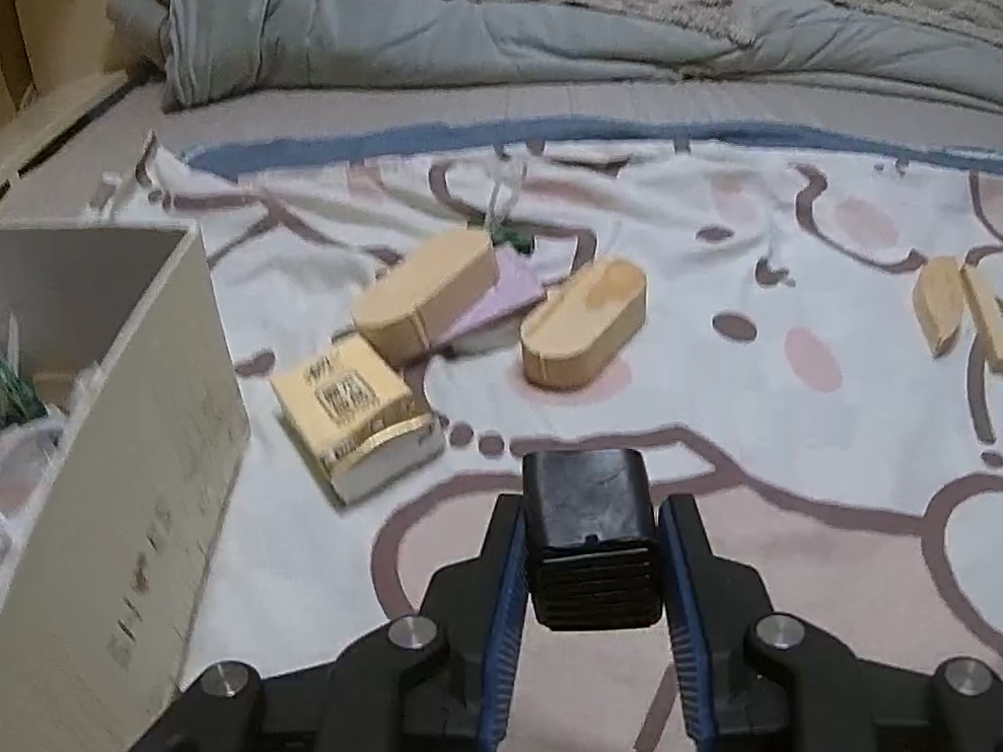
- the small black cube-shaped block grip opening: 2.3 cm
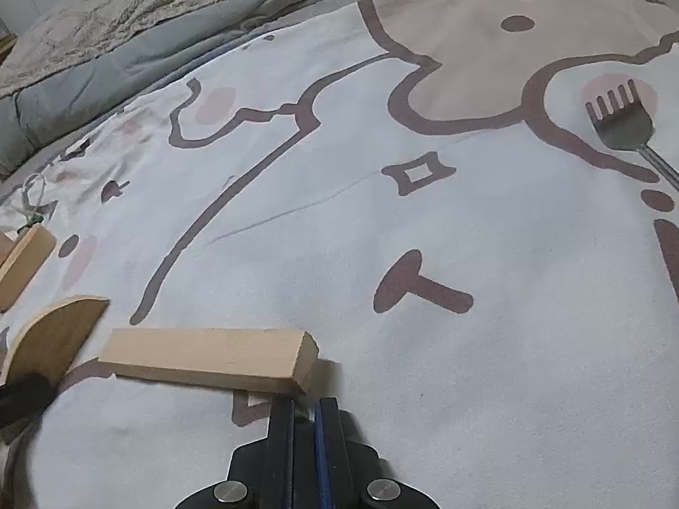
- the long rectangular wooden block located at (253, 359) grip opening: 2.0 cm
